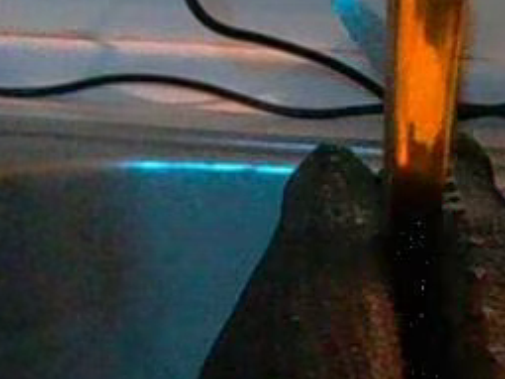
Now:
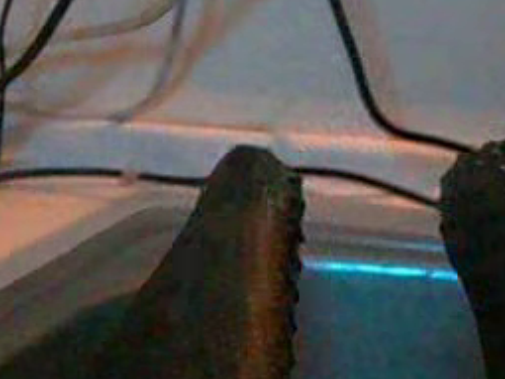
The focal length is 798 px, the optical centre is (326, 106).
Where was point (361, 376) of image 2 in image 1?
[190, 275]
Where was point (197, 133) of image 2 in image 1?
[16, 43]
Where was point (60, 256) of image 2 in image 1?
out of view
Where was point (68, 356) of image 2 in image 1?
out of view
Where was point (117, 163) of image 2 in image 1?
out of view
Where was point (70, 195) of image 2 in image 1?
out of view
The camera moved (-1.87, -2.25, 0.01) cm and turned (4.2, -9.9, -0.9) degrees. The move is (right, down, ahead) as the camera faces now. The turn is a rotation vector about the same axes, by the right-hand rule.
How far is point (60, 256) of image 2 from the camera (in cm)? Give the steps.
In image 1: out of view, so can't triangulate
Estimated depth ≈ 39.6 cm
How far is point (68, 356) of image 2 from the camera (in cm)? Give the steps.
In image 1: out of view, so can't triangulate
Estimated depth ≈ 34.0 cm
